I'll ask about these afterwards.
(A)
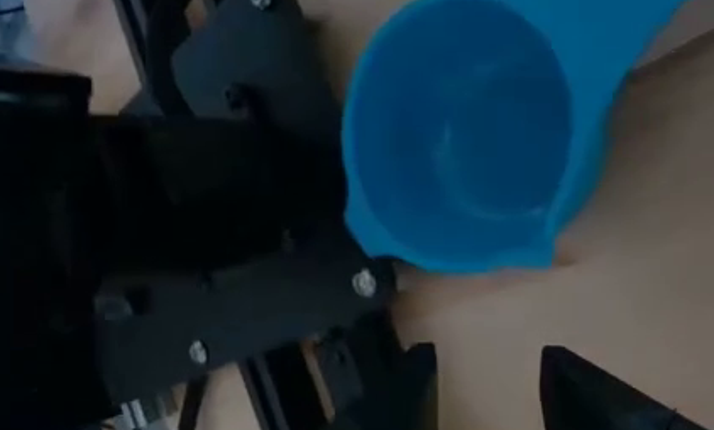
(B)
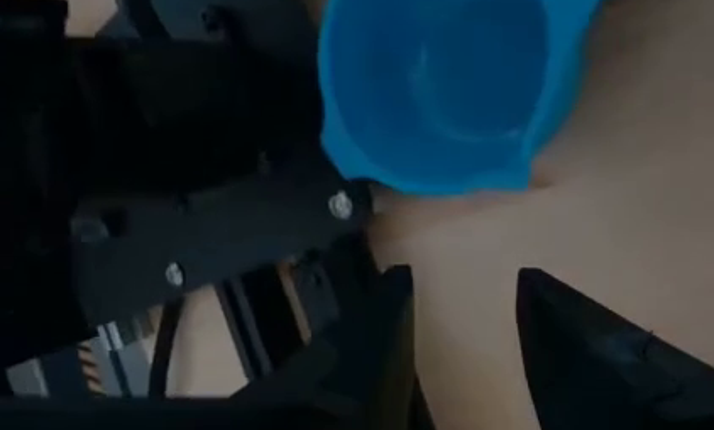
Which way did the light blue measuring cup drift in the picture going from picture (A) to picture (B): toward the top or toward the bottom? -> toward the top
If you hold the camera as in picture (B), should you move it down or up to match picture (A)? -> up
